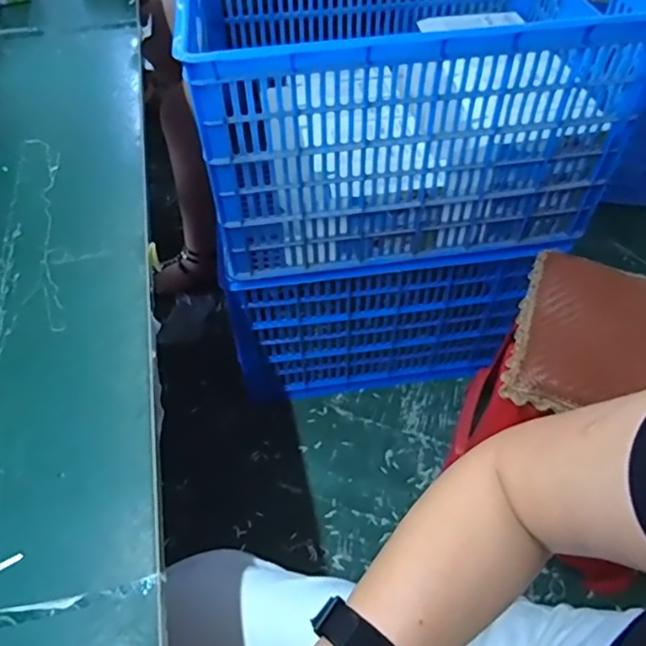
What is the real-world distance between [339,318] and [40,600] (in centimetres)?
76.5

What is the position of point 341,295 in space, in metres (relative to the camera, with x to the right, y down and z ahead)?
(0.035, -0.054, 1.025)

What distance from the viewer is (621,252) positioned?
5.163 ft

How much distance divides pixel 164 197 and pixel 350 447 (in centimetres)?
97.6

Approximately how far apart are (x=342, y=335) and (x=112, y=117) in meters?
0.601

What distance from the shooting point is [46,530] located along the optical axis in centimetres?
39.9

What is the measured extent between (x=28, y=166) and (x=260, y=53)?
307mm

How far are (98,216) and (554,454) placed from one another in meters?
0.501

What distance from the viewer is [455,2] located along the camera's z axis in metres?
1.060

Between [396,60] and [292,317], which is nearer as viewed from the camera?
[396,60]

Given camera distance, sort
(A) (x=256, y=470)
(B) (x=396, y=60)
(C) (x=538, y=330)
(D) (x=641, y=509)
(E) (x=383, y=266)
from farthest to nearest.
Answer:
1. (A) (x=256, y=470)
2. (E) (x=383, y=266)
3. (C) (x=538, y=330)
4. (B) (x=396, y=60)
5. (D) (x=641, y=509)

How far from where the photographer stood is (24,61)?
2.641 feet

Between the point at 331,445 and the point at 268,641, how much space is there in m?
0.709

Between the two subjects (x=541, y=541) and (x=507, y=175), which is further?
(x=507, y=175)

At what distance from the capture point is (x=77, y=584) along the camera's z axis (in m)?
0.376

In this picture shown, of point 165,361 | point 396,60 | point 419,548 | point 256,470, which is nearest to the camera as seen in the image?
point 419,548

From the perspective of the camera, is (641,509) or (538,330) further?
(538,330)

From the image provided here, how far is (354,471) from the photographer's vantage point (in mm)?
1181

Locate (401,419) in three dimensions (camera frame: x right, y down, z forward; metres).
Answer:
(0.176, 0.213, 1.252)

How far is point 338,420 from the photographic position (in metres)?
1.254

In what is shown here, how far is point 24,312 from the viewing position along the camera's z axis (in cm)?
51.0

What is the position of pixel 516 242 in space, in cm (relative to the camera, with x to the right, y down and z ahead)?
(35.1, -14.7, 99.2)

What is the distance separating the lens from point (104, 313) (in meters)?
0.517
